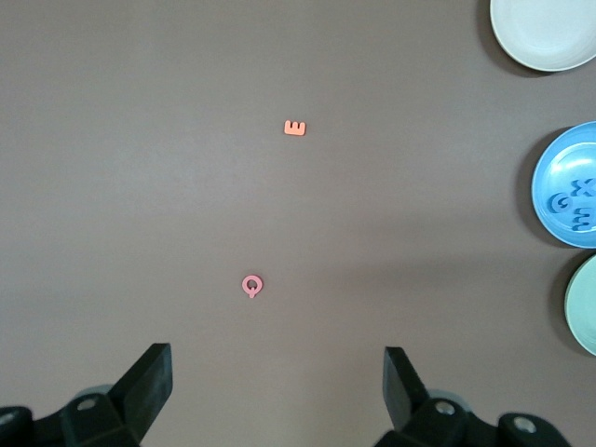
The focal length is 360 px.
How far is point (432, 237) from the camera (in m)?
0.596
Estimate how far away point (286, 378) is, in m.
0.627
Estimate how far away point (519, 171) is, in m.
0.583
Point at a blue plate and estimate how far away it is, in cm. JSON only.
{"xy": [563, 182], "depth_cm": 57.7}
